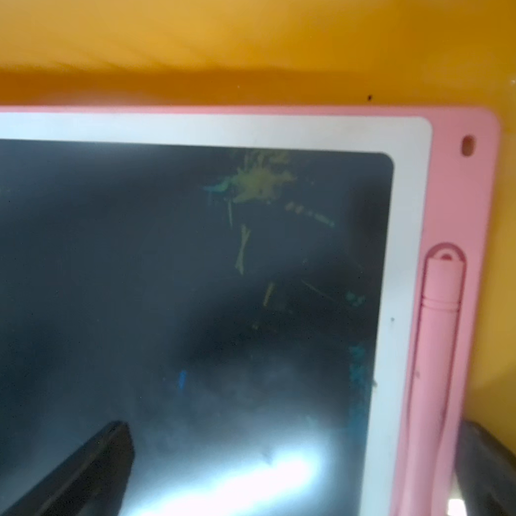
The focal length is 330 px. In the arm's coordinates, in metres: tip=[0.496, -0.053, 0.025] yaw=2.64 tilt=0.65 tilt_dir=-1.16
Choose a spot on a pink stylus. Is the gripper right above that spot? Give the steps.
Pink stylus: pixel (443, 273)
Spot straight below the gripper: (300, 441)
Offset right in the image: about 0.034 m
Offset up in the image: about 0.047 m
Image right, in the arm's axes = (cos(yaw), sin(yaw)) = (cos(2.64), sin(2.64)) = (-0.877, 0.481)
Image up, in the arm's axes = (-sin(yaw), cos(yaw)) = (-0.481, -0.877)
Move = offset right * image right + offset up * image up = 0.034 * (-0.877, 0.481) + 0.047 * (-0.481, -0.877) = (-0.052, -0.025) m
Goal = tip + move = (0.496, -0.053) + (-0.052, -0.025) = (0.444, -0.078) m
Distance to move = sqrt((-0.052)^2 + (-0.025)^2) = 0.058 m
Lined up (within 0.02 m)? 0.058 >= 0.02, so no
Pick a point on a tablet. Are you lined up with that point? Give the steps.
Tablet: pixel (163, 269)
Spot straight below the gripper: (300, 441)
Offset right in the image: about -0.038 m
Offset up in the image: about 0.045 m
Image right, in the arm's axes = (cos(yaw), sin(yaw)) = (cos(2.64), sin(2.64)) = (-0.877, 0.481)
Image up, in the arm's axes = (-sin(yaw), cos(yaw)) = (-0.481, -0.877)
Move = offset right * image right + offset up * image up = -0.038 * (-0.877, 0.481) + 0.045 * (-0.481, -0.877) = (0.012, -0.058) m
Goal = tip + move = (0.496, -0.053) + (0.012, -0.058) = (0.508, -0.111) m
Distance to move = sqrt(0.012^2 + (-0.058)^2) = 0.059 m
Lined up (within 0.02 m)? 0.059 >= 0.02, so no
